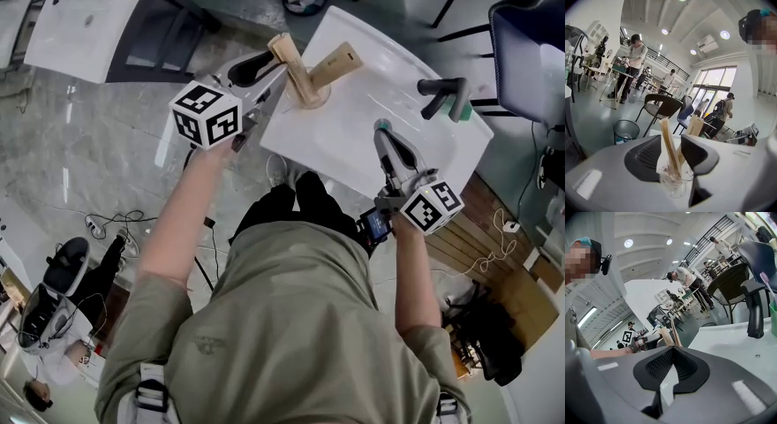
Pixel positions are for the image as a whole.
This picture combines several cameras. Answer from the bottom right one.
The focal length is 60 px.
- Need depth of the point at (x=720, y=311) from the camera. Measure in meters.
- 1.049 meters
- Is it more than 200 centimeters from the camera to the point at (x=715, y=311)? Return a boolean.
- False
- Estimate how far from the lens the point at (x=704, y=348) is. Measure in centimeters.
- 23.3 centimeters
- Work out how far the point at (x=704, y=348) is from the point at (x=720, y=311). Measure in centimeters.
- 121.3 centimeters
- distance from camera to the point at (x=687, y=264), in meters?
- 4.174 meters
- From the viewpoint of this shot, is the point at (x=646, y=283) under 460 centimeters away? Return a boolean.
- True
